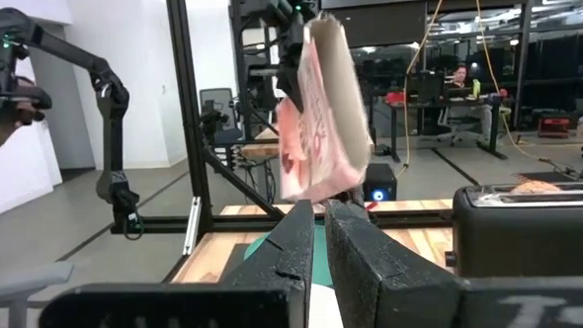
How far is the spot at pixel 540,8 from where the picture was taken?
4.13 m
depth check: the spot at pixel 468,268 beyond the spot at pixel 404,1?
no
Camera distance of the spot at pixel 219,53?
3.86 m
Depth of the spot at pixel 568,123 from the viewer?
4.19 m
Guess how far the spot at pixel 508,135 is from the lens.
4.43 m
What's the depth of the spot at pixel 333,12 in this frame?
4.49 m
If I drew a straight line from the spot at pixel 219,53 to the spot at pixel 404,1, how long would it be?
2.60 m
